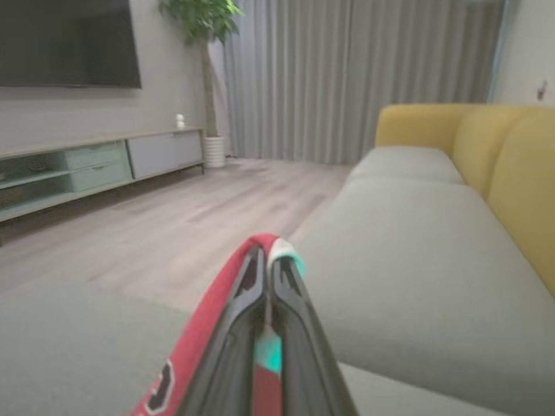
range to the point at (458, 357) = 0.42 meters
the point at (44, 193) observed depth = 1.85 meters
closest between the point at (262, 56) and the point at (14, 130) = The point at (14, 130)
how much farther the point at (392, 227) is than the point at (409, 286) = 0.24 meters
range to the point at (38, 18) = 1.78 meters
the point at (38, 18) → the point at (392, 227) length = 2.44 meters
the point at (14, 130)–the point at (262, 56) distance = 2.65 meters
